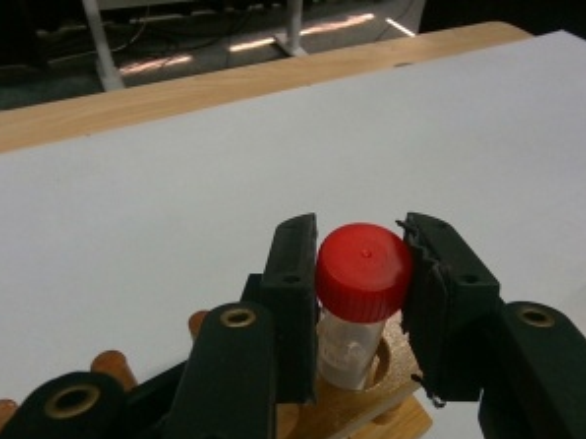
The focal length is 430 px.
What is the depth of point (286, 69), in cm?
47.2
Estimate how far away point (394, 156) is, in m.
0.343
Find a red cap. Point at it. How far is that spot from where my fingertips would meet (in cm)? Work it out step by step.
Where the fingertips would meet: pixel (357, 265), depth: about 11.4 cm
Red cap: pixel (362, 270), depth: about 8.3 cm
Forward = object depth - fingertip depth = 8.3 - 11.4 = -3.1 cm
Right of the fingertips: about -0.1 cm
Down from the fingertips: about -0.1 cm
Total distance = sqrt(forward^2 + right^2 + down^2) = sqrt((-3.1)^2 + (-0.1)^2 + (-0.1)^2) = 3.1 cm
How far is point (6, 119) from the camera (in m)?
0.367
